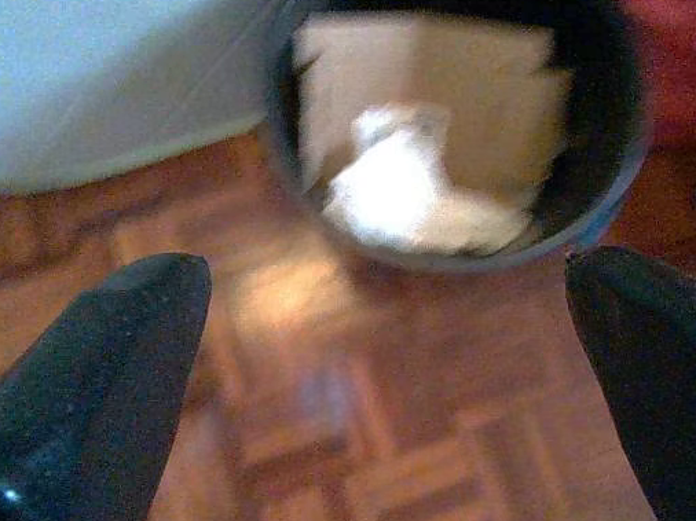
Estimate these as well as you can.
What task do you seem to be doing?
Putting trash into a bin
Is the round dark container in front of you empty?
No, there are white and brown items inside it.
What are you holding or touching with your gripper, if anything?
Nothing is visible between the gripper's open fingers.
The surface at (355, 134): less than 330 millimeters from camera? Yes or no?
No.
